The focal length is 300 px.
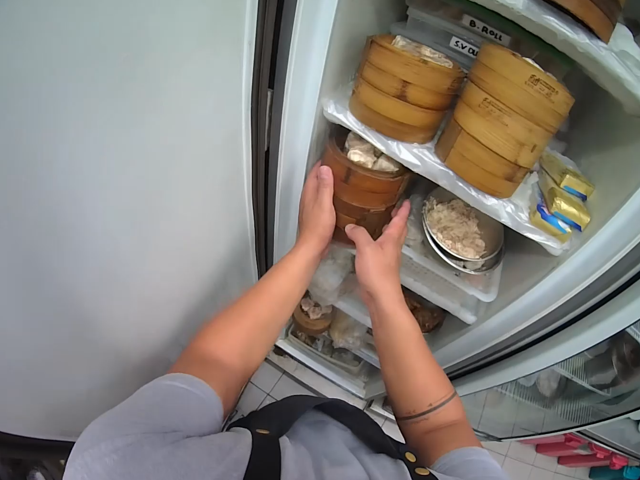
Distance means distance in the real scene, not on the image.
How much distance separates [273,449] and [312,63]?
45.0 cm

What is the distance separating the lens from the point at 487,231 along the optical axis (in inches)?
18.77

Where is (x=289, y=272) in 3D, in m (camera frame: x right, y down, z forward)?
(-0.045, 0.048, 0.429)

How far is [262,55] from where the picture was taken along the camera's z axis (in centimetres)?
30.5

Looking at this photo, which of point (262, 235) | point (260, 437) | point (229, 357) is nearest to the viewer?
point (260, 437)

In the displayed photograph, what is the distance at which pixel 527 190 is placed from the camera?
369mm

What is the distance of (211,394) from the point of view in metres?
0.258

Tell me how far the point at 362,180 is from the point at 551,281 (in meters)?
0.336

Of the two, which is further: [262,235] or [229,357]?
[262,235]

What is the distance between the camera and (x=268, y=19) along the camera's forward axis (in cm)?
26.5

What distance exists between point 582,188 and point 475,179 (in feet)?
0.596

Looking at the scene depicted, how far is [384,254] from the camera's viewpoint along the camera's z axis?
0.380m

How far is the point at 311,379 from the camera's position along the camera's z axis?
129.9 cm

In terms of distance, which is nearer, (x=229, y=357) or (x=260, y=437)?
(x=260, y=437)

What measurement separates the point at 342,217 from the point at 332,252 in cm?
20.3

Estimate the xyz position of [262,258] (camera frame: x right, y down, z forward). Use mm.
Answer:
(-132, 42, 672)

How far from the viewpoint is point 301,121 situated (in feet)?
1.383

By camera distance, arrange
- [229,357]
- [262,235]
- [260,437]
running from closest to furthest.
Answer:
[260,437], [229,357], [262,235]

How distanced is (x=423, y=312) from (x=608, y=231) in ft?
1.745

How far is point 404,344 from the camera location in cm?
36.3

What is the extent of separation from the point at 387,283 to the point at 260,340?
19.2cm

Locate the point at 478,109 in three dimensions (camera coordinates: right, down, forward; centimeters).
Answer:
(19.1, -16.1, 29.8)
